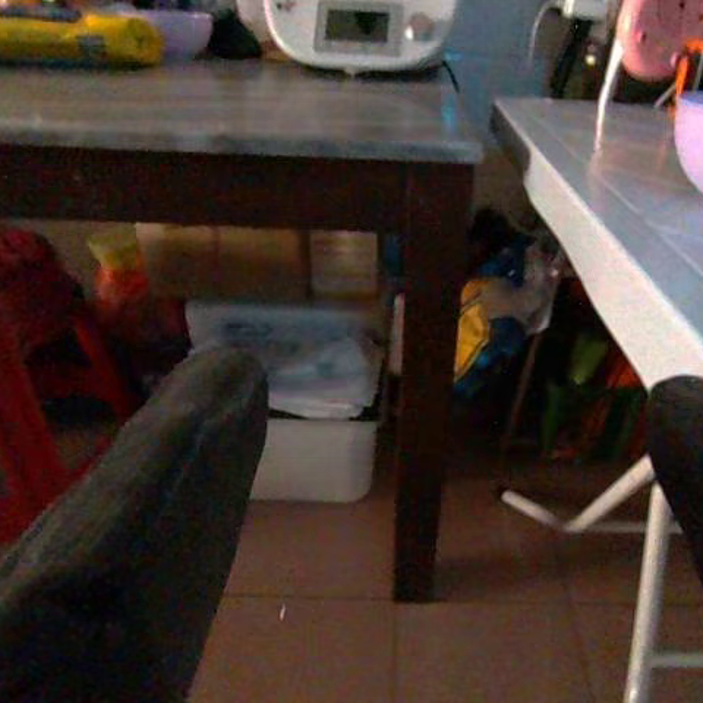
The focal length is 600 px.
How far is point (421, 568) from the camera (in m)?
0.883
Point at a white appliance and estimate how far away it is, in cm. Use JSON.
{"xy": [347, 35], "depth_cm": 82.4}
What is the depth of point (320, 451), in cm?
100.2
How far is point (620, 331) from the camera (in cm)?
31.5
